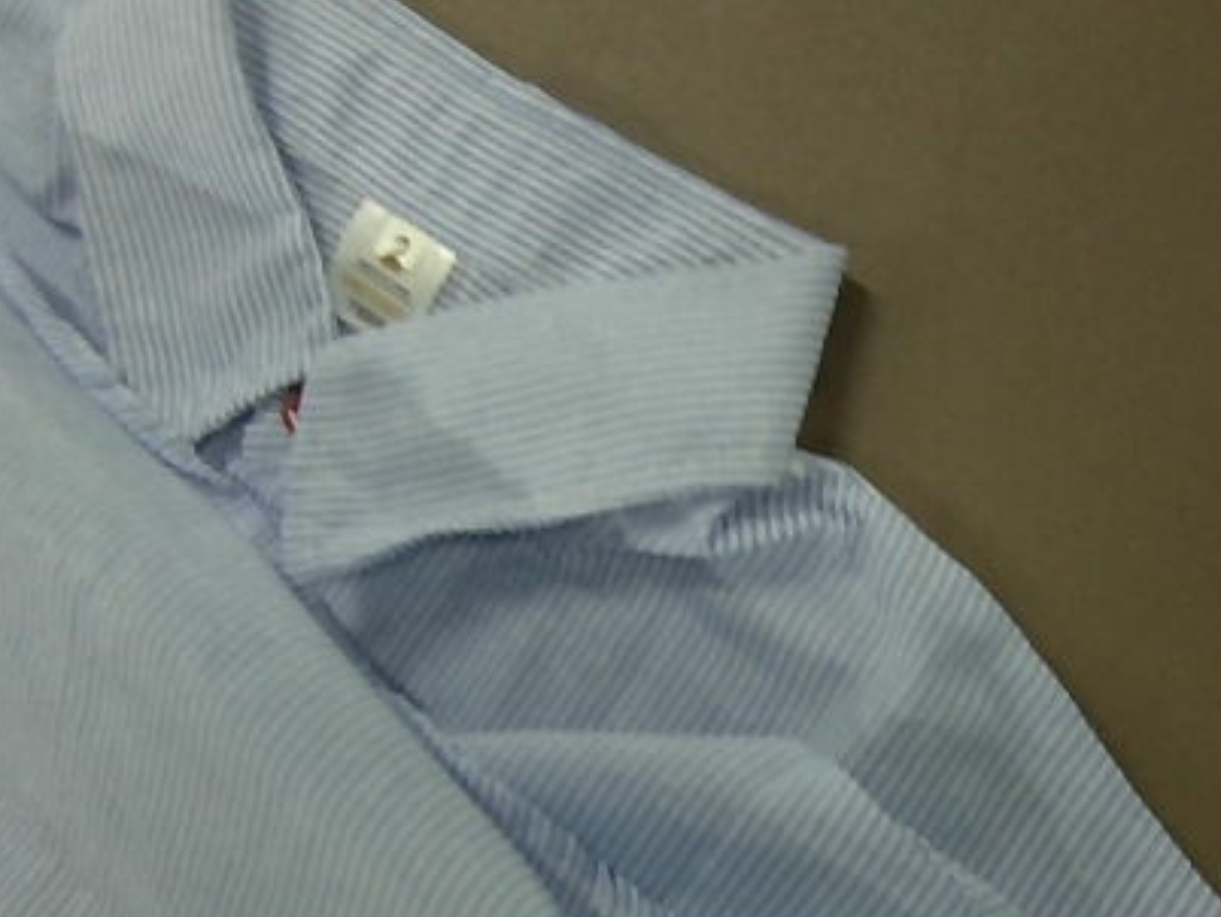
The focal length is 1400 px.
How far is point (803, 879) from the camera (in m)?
0.243
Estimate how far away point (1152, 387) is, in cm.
24.7
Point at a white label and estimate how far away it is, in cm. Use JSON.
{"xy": [390, 268], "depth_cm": 27.6}
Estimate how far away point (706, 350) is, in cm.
25.0
